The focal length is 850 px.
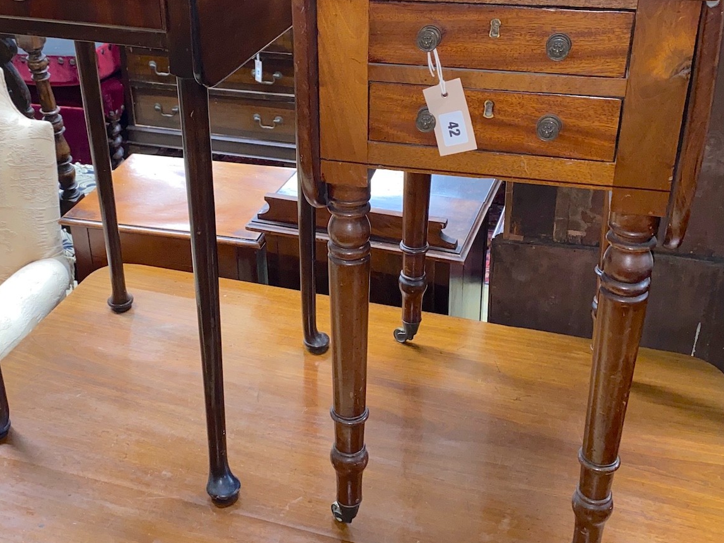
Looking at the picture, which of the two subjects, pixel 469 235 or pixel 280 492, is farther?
pixel 469 235

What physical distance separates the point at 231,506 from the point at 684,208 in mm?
629

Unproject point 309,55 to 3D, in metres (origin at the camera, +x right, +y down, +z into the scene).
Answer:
(-0.05, -0.20, 0.78)

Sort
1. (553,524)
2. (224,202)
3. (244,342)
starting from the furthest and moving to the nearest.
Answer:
(224,202) > (244,342) > (553,524)

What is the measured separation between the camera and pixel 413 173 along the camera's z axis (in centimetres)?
118

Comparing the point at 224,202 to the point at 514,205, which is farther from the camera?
the point at 224,202

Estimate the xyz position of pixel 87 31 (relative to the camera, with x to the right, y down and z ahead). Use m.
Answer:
(-0.28, -0.25, 0.85)

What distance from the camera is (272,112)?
2.46 meters

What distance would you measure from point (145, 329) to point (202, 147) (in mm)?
581

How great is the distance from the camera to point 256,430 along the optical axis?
117 centimetres

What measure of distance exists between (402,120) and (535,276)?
669mm

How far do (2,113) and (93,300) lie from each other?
360mm

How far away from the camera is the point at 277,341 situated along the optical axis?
135cm

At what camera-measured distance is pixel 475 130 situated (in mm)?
778

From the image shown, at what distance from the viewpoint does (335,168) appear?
83cm

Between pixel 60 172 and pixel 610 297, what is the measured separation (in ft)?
6.22

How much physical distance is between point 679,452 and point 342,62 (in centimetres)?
69

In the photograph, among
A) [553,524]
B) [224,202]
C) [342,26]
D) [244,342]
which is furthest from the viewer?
[224,202]

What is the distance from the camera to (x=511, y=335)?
1.35 meters

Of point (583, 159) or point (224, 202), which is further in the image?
point (224, 202)

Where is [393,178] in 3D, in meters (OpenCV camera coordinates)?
(0.06, -0.18, 1.62)

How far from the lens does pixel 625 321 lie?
2.73 feet

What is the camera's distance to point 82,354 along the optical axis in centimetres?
132
